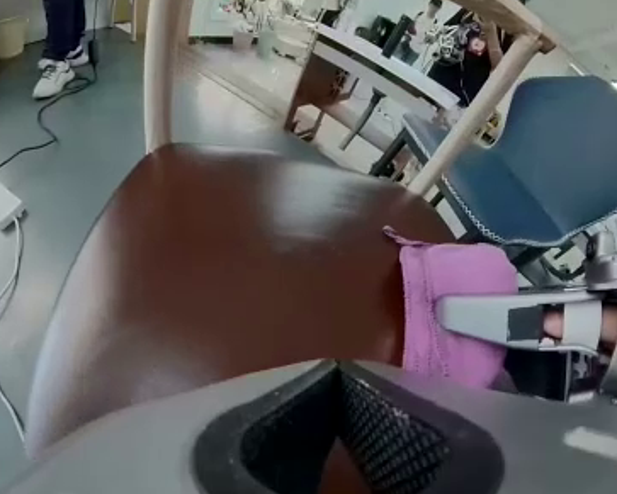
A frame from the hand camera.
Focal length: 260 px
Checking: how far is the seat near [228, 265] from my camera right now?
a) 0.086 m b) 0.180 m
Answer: b
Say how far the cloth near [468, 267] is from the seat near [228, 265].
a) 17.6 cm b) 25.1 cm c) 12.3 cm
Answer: a
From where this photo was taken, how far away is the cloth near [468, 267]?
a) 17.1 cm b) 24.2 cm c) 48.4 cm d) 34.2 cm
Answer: a
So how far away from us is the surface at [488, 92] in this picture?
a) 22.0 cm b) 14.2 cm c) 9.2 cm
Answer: a
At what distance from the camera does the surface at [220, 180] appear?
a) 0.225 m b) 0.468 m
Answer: a
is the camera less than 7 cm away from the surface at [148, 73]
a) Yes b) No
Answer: b
